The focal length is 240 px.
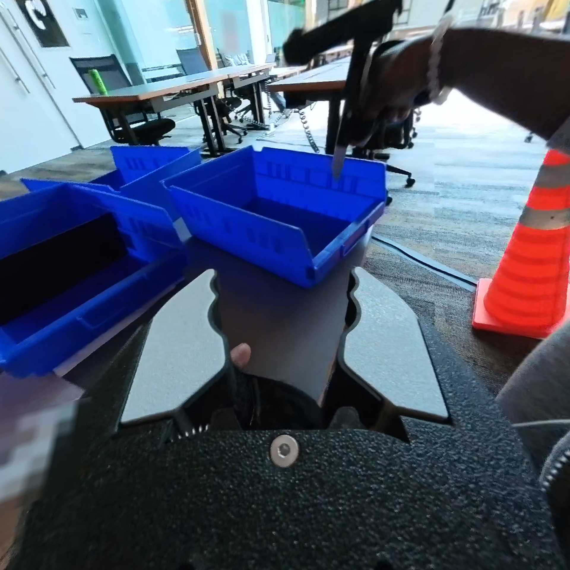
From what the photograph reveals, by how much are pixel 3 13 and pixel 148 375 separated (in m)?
5.66

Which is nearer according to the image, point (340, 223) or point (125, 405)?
point (125, 405)

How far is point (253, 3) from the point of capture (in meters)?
4.70

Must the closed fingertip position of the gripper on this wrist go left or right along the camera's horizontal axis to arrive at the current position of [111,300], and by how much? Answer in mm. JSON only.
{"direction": "left", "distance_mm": 193}

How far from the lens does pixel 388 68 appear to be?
279 mm

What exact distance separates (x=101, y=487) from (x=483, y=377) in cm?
115.8

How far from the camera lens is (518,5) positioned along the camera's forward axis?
12.402 feet

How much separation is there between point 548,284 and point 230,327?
1.10m

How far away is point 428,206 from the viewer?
173.7 cm

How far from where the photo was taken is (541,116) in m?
0.23

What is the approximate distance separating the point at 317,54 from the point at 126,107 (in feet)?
7.98

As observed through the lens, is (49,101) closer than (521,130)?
No

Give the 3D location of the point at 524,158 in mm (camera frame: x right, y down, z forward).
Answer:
(2172, -1153, 2172)

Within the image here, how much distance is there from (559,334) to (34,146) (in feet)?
17.93

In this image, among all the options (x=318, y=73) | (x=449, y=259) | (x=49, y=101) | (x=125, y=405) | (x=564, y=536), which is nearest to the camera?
(x=125, y=405)

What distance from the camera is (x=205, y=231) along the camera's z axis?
1.292 feet

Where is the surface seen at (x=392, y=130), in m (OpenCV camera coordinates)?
(0.705, -1.015, 1.567)

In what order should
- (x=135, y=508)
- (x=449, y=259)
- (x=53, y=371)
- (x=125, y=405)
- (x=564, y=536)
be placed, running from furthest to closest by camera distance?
(x=449, y=259), (x=53, y=371), (x=564, y=536), (x=125, y=405), (x=135, y=508)

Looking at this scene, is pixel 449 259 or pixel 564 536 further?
pixel 449 259

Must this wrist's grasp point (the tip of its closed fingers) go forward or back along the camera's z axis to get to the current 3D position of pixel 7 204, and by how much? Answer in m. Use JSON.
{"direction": "forward", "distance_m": 0.229}

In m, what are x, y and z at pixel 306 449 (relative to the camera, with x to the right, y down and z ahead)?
(0.004, 0.034, 0.050)

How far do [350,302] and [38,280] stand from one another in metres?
0.43

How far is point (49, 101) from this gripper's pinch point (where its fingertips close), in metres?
5.52

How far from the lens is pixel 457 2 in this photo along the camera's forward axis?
386.4 cm

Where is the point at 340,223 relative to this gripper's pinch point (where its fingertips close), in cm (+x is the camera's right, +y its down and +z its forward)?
(10.0, -10.3, 28.8)

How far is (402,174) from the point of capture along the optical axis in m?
2.16

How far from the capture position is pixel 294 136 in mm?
3344
